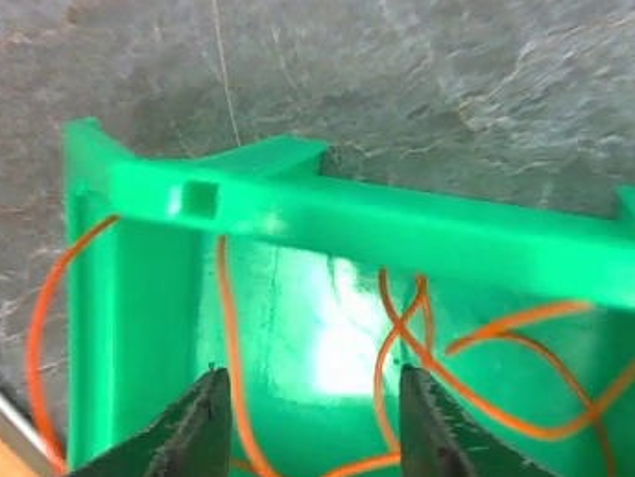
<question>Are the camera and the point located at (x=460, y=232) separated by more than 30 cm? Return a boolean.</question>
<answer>false</answer>
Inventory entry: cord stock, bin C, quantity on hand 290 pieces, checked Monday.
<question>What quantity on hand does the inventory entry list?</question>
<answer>290 pieces</answer>
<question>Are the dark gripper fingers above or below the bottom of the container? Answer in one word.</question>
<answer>Above</answer>
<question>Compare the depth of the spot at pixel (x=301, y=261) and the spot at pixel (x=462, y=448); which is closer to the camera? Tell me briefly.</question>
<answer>The spot at pixel (x=462, y=448) is nearer.</answer>
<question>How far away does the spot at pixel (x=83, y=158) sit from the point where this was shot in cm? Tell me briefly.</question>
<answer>16.4 cm.</answer>
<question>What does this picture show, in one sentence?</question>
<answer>A close-up of a robot gripper's dark fingers over a green plastic container with thin orange strands in it.</answer>
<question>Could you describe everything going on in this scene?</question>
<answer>A bright green plastic container sits on a dark grey, stone-like surface with pale veins. Thin orange cords or strands loop around inside it, and one hangs over its left side. Two dark, ridged gripper fingers reach in from the bottom of the view.</answer>
